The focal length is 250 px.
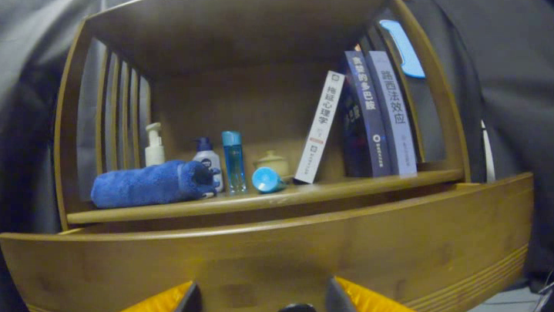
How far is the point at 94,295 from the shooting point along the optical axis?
0.121 m

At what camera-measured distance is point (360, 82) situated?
1.362ft

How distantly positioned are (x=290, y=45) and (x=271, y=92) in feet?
0.500

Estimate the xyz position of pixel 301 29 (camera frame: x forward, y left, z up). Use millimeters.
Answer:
(483, -56, 317)

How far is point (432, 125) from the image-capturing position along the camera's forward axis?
28.30 inches

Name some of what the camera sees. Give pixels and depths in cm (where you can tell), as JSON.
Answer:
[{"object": "pump bottle", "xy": [156, 146], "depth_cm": 49.5}, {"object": "rolled blue towel", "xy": [149, 183], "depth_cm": 29.4}, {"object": "small lidded pot", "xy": [273, 162]}, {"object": "countertop", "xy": [350, 186], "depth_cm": 26.1}]

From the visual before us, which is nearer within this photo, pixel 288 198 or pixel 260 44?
pixel 288 198

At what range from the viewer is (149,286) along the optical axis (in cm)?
12.8

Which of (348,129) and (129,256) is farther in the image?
(348,129)

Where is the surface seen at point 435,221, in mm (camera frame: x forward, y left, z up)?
(150, -116, -49)

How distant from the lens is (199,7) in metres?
0.354

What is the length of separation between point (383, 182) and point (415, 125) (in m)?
0.189

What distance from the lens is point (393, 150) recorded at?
1.248 ft

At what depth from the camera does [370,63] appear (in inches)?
15.84

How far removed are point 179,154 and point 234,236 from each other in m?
0.508

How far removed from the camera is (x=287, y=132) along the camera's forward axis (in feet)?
2.036

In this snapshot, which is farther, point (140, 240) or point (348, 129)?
point (348, 129)

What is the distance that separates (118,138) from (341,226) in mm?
437
